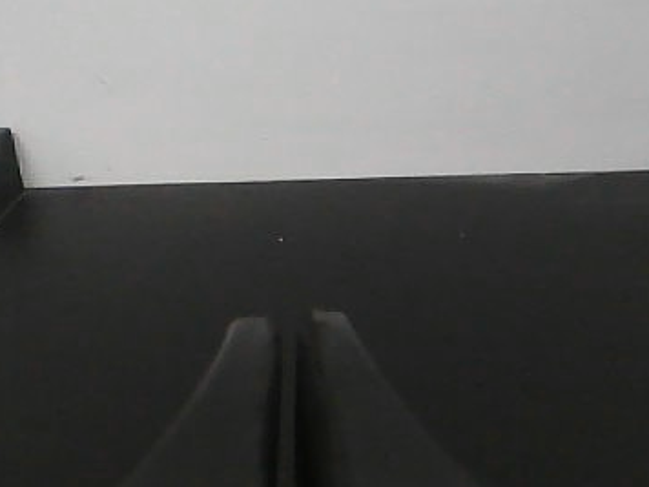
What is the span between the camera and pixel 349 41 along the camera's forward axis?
834 millimetres

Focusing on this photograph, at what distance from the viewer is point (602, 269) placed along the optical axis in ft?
2.375

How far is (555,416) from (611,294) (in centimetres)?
15.4

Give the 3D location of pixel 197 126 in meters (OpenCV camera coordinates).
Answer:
(-0.126, -0.117, 0.886)

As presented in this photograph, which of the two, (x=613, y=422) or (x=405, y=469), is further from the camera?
(x=613, y=422)

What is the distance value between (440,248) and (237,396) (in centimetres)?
67.3

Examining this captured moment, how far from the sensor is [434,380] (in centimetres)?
60.9

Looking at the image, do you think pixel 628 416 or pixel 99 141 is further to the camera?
pixel 99 141

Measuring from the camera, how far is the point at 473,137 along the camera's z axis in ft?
2.887

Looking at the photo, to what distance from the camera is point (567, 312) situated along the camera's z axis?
671 mm

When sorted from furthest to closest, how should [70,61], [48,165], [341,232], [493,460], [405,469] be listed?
[48,165] > [70,61] > [341,232] > [493,460] > [405,469]

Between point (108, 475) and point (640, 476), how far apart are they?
1.006 ft

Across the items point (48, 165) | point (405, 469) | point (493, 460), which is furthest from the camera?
point (48, 165)

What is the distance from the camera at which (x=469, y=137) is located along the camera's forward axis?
880 millimetres

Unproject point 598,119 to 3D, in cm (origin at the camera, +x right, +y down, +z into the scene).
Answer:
(26.5, -12.0, 86.6)

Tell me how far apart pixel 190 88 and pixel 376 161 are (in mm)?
200

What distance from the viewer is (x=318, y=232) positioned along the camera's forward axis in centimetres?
79.9

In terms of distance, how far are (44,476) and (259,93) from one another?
1.448 ft

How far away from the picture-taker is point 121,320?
68.9cm

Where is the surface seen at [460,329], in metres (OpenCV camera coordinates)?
(0.098, 0.061, 0.659)

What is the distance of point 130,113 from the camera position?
882 millimetres

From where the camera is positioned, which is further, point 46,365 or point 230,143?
point 230,143

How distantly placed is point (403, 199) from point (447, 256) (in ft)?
0.369
